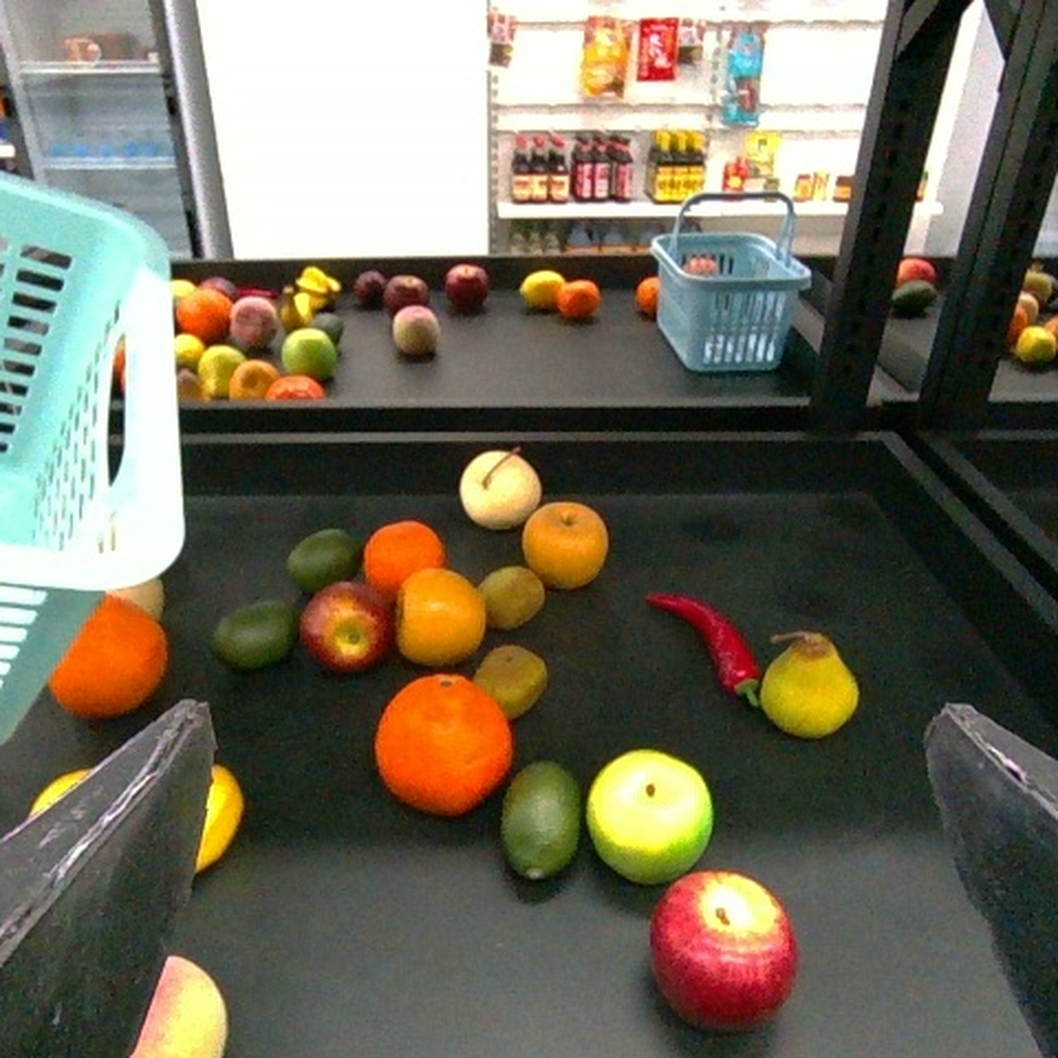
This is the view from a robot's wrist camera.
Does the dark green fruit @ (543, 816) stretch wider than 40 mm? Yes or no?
yes
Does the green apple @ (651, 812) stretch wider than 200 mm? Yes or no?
no
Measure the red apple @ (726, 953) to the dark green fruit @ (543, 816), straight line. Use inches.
5.7 in
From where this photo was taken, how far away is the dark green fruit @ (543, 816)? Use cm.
57.4 cm
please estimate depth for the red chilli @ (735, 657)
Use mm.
751 mm
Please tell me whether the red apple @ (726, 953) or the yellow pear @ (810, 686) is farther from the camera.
the yellow pear
